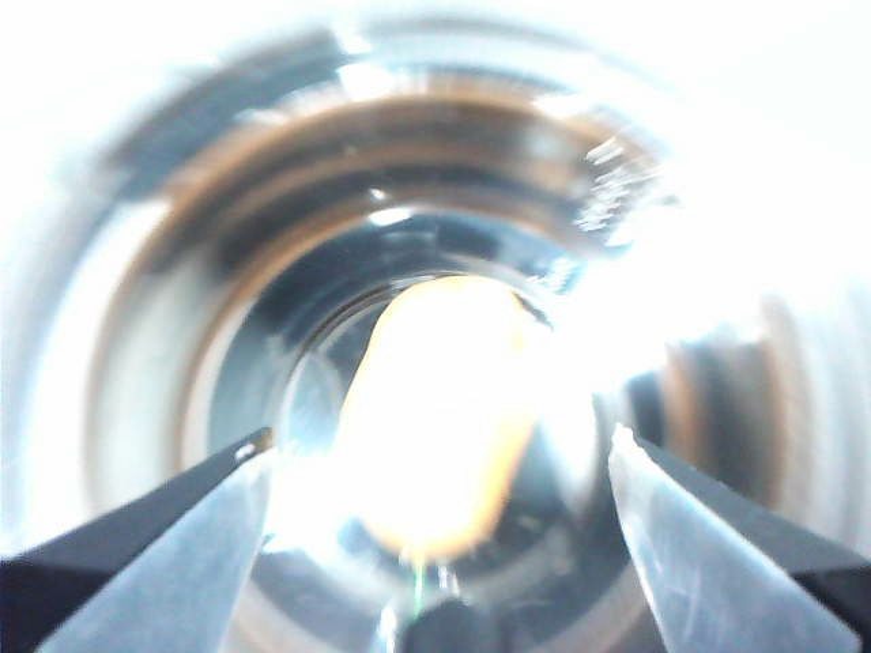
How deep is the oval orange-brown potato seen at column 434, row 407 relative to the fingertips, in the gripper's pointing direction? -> About 2.0in along the axis.
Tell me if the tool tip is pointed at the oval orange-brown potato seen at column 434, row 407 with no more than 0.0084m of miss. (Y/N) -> N
